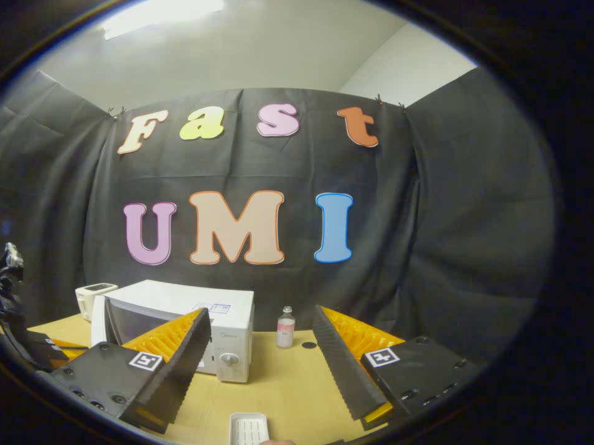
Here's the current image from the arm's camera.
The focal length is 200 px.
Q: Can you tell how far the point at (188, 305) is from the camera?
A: 40.4 centimeters
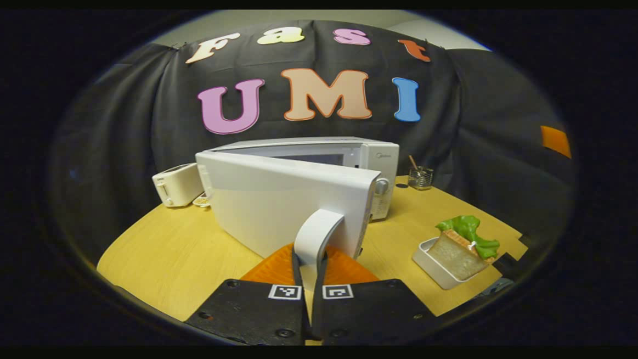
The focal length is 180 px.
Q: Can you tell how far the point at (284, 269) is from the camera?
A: 9.8 centimeters
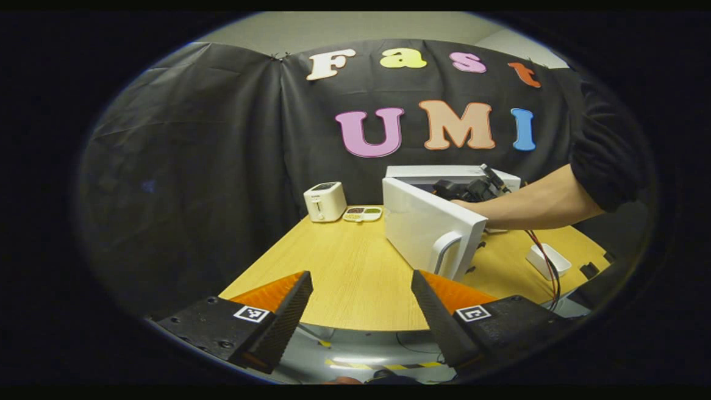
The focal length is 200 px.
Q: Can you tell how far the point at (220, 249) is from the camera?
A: 62.1 centimeters
